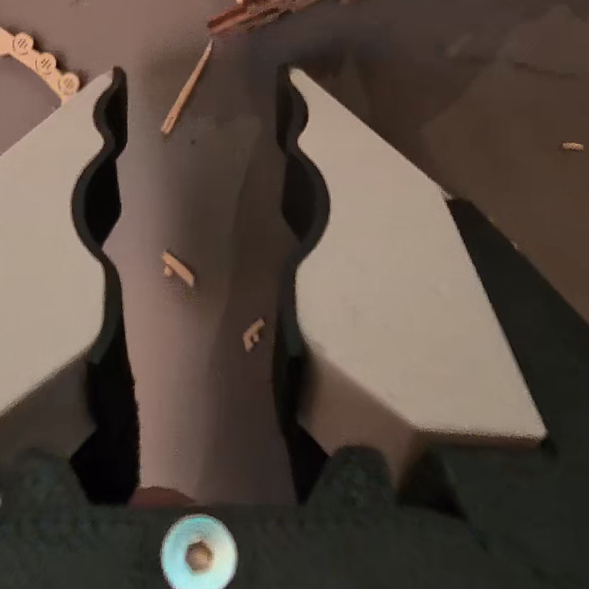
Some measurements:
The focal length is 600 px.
Prompt: Between the point at (557, 458) and the point at (435, 172), how far is it? [cm]
Response: 9.9cm.

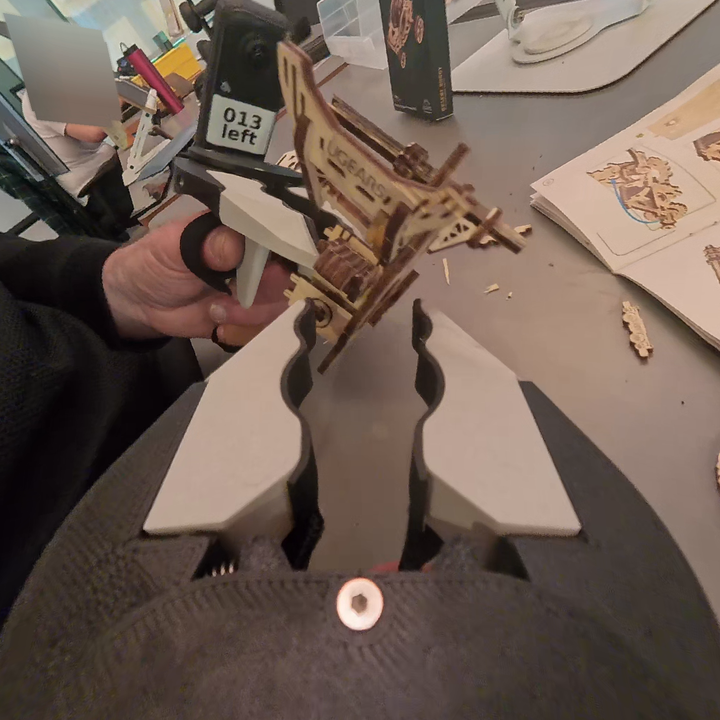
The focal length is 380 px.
Prompt: Between the point at (302, 190) and the point at (638, 470), how far is it? [cm]
Response: 21.4cm.

